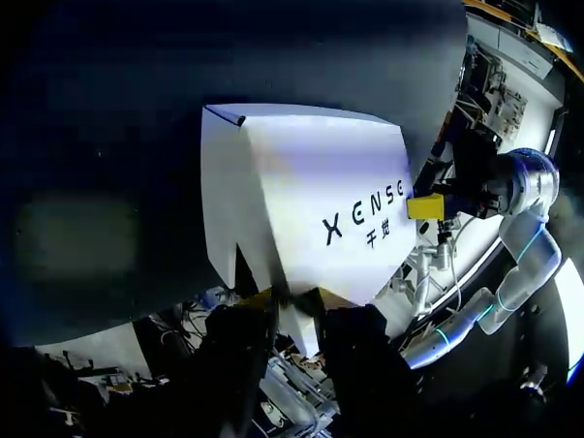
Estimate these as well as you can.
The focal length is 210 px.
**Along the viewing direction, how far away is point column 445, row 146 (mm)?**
Roughly 3183mm from the viewpoint.

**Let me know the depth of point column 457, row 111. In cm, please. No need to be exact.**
The depth is 262cm.

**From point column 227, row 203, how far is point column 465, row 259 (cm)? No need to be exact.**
roughly 527cm

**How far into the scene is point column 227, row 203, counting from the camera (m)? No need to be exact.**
Looks like 0.10m.

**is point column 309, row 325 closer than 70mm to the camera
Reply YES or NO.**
NO

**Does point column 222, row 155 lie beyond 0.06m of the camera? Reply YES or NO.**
YES

